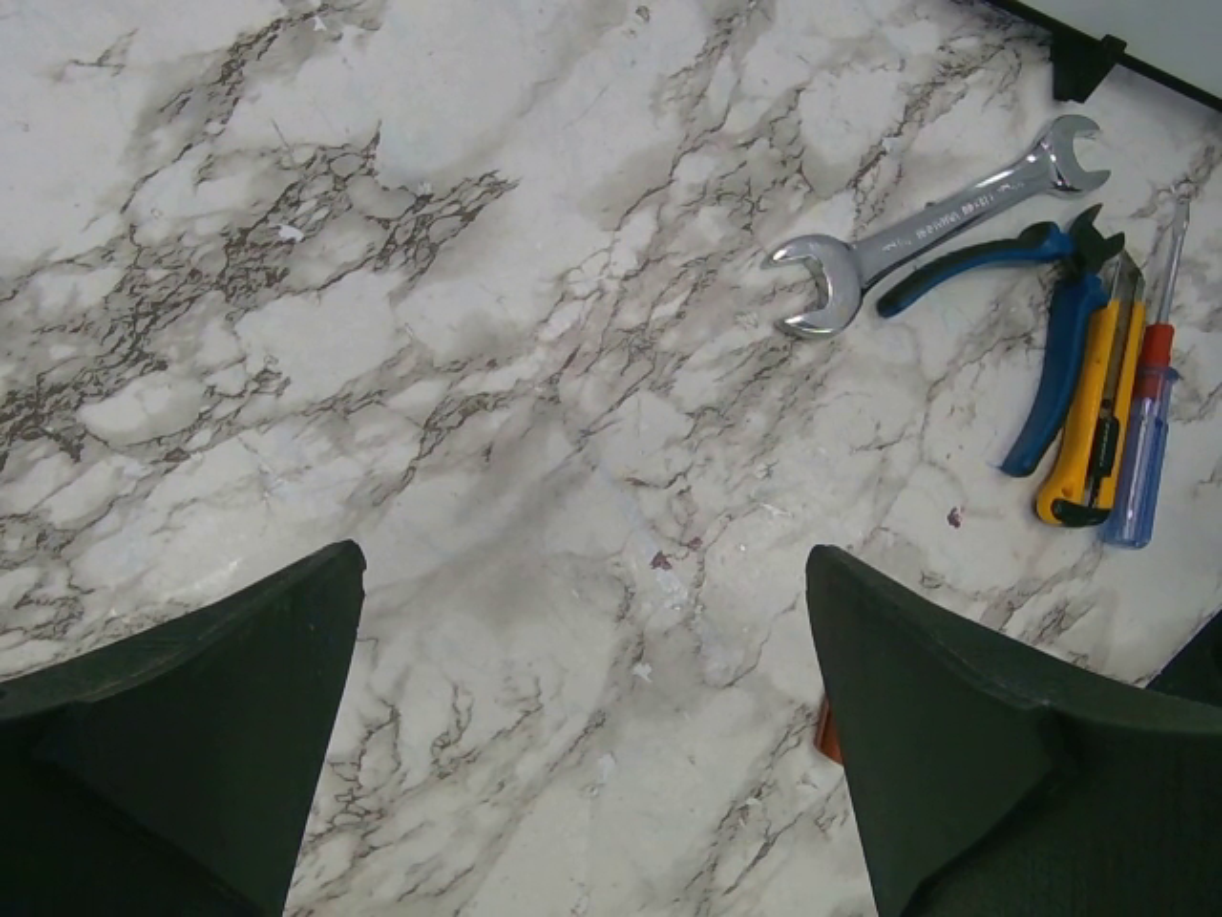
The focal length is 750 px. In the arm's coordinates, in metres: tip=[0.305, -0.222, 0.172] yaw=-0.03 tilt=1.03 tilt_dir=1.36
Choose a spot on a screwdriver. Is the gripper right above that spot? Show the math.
Screwdriver: at (1131, 524)
Going straight down, the gripper lands at: (489, 562)
Error right in the picture ≈ 0.319 m
Error up in the picture ≈ 0.019 m
Picture right, in the arm's axes = (cos(yaw), sin(yaw)) = (cos(-0.03), sin(-0.03)) = (1.000, -0.030)
Picture up, in the arm's axes = (-sin(yaw), cos(yaw)) = (0.030, 1.000)
Move = error right × picture right + error up × picture up = 0.319 × (1.000, -0.030) + 0.019 × (0.030, 1.000) = (0.320, 0.009) m
Target = tip + move = (0.305, -0.222) + (0.320, 0.009) = (0.625, -0.213) m
Distance to move = √(0.320² + 0.009²) = 0.320 m
Lined up (within 0.02 m)? 0.320 ≥ 0.02, so no
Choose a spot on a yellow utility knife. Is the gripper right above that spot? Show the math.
Yellow utility knife: at (1075, 497)
Going straight down, the gripper lands at: (489, 562)
Error right in the picture ≈ 0.282 m
Error up in the picture ≈ 0.030 m
Picture right, in the arm's axes = (cos(yaw), sin(yaw)) = (cos(-0.03), sin(-0.03)) = (1.000, -0.030)
Picture up, in the arm's axes = (-sin(yaw), cos(yaw)) = (0.030, 1.000)
Move = error right × picture right + error up × picture up = 0.282 × (1.000, -0.030) + 0.030 × (0.030, 1.000) = (0.283, 0.022) m
Target = tip + move = (0.305, -0.222) + (0.283, 0.022) = (0.588, -0.200) m
Distance to move = √(0.283² + 0.022²) = 0.284 m
Lined up (within 0.02 m)? 0.284 ≥ 0.02, so no
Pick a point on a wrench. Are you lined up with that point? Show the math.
Wrench: at (850, 268)
Going straight down, the gripper lands at: (489, 562)
Error right in the picture ≈ 0.161 m
Error up in the picture ≈ 0.135 m
Picture right, in the arm's axes = (cos(yaw), sin(yaw)) = (cos(-0.03), sin(-0.03)) = (1.000, -0.030)
Picture up, in the arm's axes = (-sin(yaw), cos(yaw)) = (0.030, 1.000)
Move = error right × picture right + error up × picture up = 0.161 × (1.000, -0.030) + 0.135 × (0.030, 1.000) = (0.165, 0.130) m
Target = tip + move = (0.305, -0.222) + (0.165, 0.130) = (0.470, -0.092) m
Distance to move = √(0.165² + 0.130²) = 0.210 m
Lined up (within 0.02 m)? 0.210 ≥ 0.02, so no
